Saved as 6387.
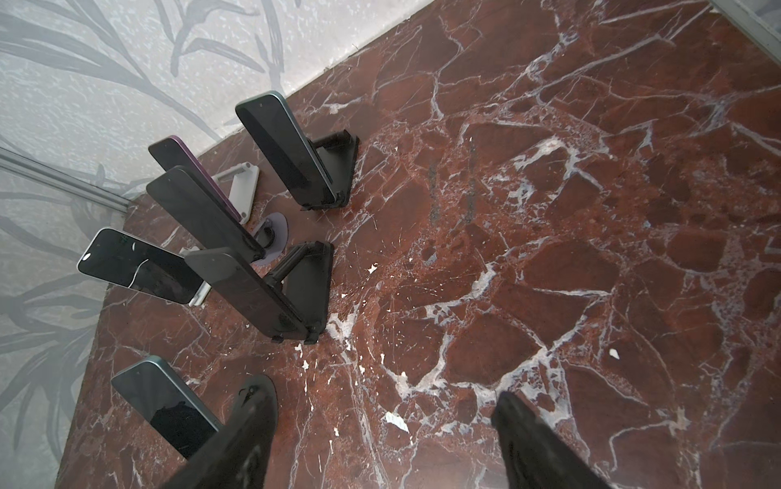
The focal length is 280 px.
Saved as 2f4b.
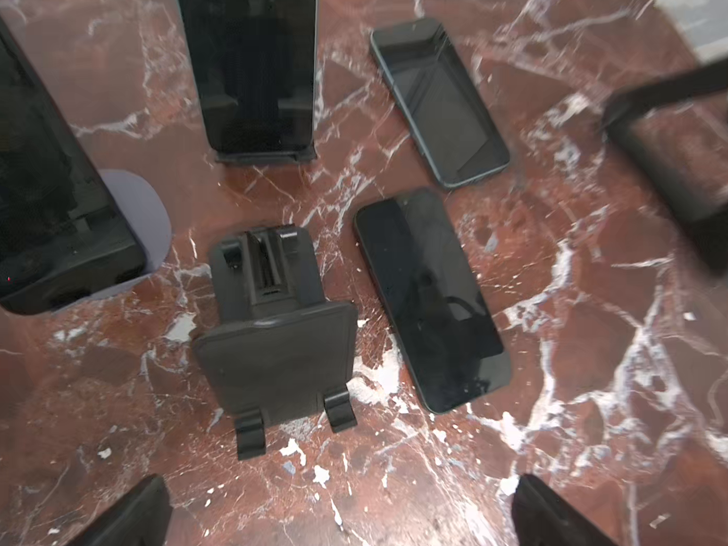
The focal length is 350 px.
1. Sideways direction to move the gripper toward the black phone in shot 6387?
left
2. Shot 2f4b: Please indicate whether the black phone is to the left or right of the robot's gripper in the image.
left
